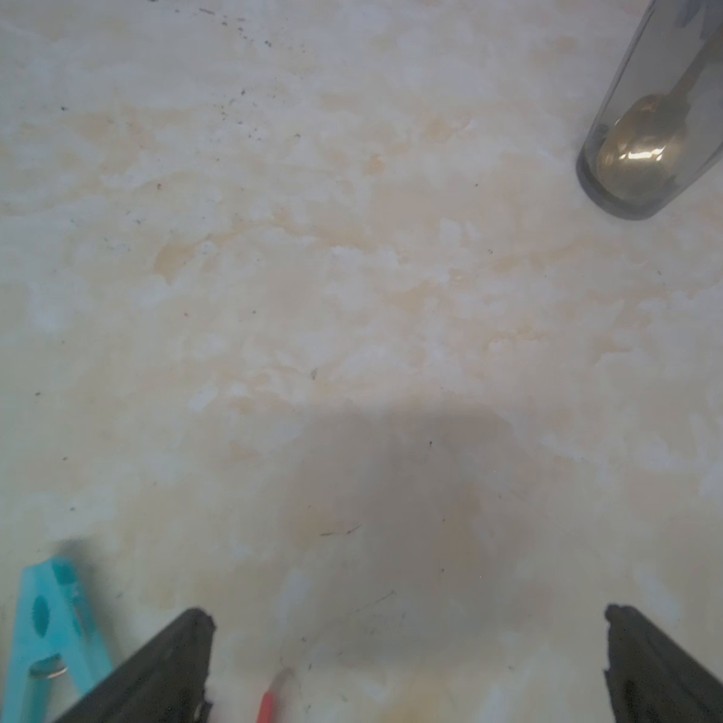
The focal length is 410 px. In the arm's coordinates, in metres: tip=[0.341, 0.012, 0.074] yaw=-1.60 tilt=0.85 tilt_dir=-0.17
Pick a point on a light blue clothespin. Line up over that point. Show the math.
Light blue clothespin: pixel (56, 641)
Where the gripper would land: (388, 584)
Offset right in the image ≈ -0.105 m
Offset up in the image ≈ -0.014 m
Image right, in the arm's axes = (cos(yaw), sin(yaw)) = (cos(-1.60), sin(-1.60)) = (-0.029, -1.000)
Image up, in the arm's axes = (-sin(yaw), cos(yaw)) = (1.000, -0.029)
Move = offset right · image right + offset up · image up = -0.105 · (-0.029, -1.000) + (-0.014) · (1.000, -0.029) = (-0.011, 0.105) m
Goal = tip + move = (0.341, 0.012) + (-0.011, 0.105) = (0.330, 0.117) m
Length of the move = √((-0.011)² + 0.105²) = 0.106 m
Lined up before the move (within 0.02 m)? 0.106 ≥ 0.02, so no
